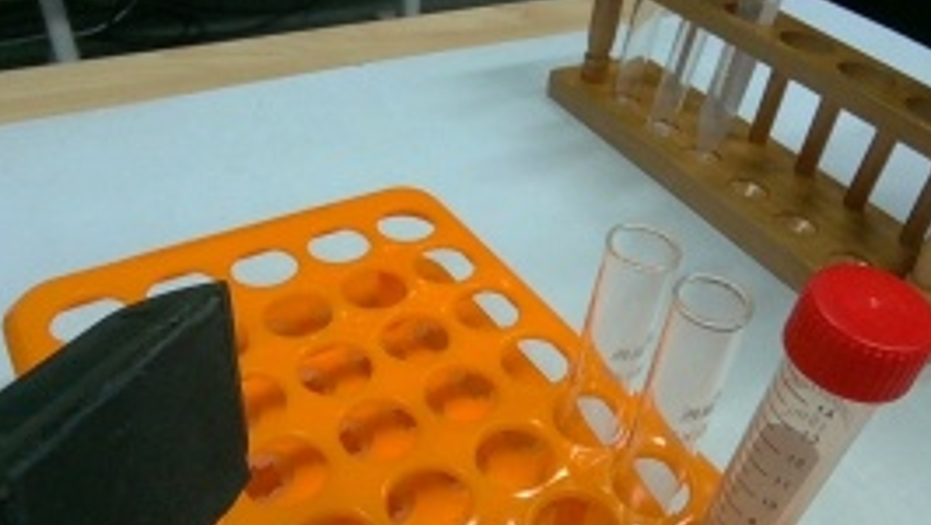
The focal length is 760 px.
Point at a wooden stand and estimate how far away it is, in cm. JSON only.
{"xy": [803, 222], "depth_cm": 33.2}
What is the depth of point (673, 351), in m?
0.145
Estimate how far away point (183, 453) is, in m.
0.077
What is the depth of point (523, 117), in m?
0.401
